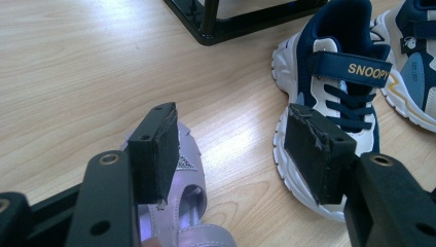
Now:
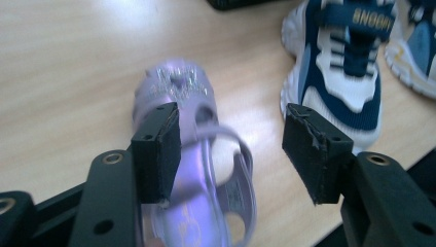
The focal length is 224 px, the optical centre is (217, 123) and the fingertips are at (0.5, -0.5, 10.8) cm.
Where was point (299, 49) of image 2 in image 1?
[291, 89]
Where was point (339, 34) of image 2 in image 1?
[334, 86]
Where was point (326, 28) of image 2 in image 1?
[319, 79]
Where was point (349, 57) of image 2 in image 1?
[345, 110]
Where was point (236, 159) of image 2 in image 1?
out of view
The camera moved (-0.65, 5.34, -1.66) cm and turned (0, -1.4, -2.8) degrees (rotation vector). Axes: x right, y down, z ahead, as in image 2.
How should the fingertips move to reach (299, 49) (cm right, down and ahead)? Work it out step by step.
In image 1: (291, 89)
Lens distortion: small
Corrected for the turn = (291, 89) rotated by (0, 1.4, 2.8) degrees = (299, 93)
Shift in y = 93 - 49 = 44 px
Pixels from centre = 93 - 123 = -30 px
Depth = (focal length * move down - pixels from centre * move ahead) / shift = (224 * 5.34 - (-30) * (-1.66)) / 44 = (1196.16 - 49.8) / 44 = 1146.36 / 44 = 26.1 cm
Right of the camera = (x - centre x) * depth / focal length = (299 - 217) * 26.1 / 224 = 9.6 cm
Down from the camera = (y - centre y) * depth / focal length = (49 - 123) * 26.1 / 224 = -8.6 cm
From the fingertips = (right, down, depth) - fingertips = (9.6, -8.6, 26.1) - (0.5, -0.5, 10.8) = (9.1, -8.1, 15.3) cm
Between the fingers? no
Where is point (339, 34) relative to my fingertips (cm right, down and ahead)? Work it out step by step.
In image 1: (334, 86)
Lens distortion: small
Corrected for the turn = (334, 86) rotated by (0, 1.4, 2.8) degrees = (343, 91)
Shift in y = 91 - 34 = 57 px
Pixels from centre = 91 - 123 = -32 px
Depth = (focal length * move down - pixels from centre * move ahead) / shift = (224 * 5.34 - (-32) * (-1.66)) / 57 = (1196.16 - 53.12) / 57 = 1143.04 / 57 = 20.1 cm
Right of the camera = (x - centre x) * depth / focal length = (339 - 217) * 20.1 / 224 = 10.9 cm
Down from the camera = (y - centre y) * depth / focal length = (34 - 123) * 20.1 / 224 = -8.0 cm
From the fingertips = (right, down, depth) - fingertips = (10.9, -8.0, 20.1) - (0.5, -0.5, 10.8) = (10.4, -7.5, 9.3) cm
Between the fingers? no
